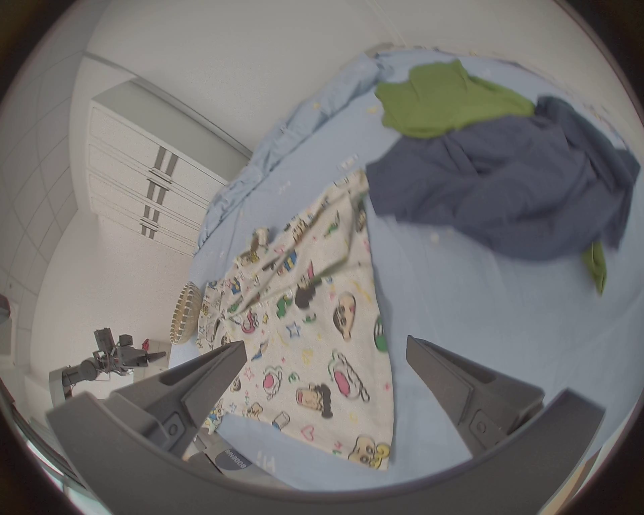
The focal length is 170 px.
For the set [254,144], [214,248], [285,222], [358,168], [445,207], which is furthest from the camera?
[254,144]

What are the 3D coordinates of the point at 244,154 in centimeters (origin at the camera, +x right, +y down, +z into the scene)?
(-79.4, -106.1, 153.8)

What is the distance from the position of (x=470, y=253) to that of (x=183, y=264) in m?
3.140

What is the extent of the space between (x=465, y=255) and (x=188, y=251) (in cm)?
275.2

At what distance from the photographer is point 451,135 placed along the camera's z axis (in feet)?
0.540

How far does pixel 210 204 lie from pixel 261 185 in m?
0.840

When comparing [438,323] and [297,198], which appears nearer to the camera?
[438,323]

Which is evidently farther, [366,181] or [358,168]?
[358,168]

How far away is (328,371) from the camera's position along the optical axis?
0.195m

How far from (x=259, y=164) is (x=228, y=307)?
0.615m

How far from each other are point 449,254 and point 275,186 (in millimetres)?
543

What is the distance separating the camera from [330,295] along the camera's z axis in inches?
9.12

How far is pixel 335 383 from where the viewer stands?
18.3 cm

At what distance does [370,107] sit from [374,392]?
60.2 cm

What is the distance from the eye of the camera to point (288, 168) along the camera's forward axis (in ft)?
1.777

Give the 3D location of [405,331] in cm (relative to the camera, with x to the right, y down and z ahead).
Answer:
(8.7, 7.6, 16.3)

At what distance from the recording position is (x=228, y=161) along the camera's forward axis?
1353 millimetres

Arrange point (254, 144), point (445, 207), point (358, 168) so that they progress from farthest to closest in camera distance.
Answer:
point (254, 144), point (358, 168), point (445, 207)

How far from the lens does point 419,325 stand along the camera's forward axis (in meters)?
0.156

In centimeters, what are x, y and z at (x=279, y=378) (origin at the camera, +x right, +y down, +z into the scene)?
(-6.6, 18.9, 23.7)

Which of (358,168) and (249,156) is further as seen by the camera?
(249,156)

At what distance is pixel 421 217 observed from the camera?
0.174 metres

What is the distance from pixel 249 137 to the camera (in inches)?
55.68
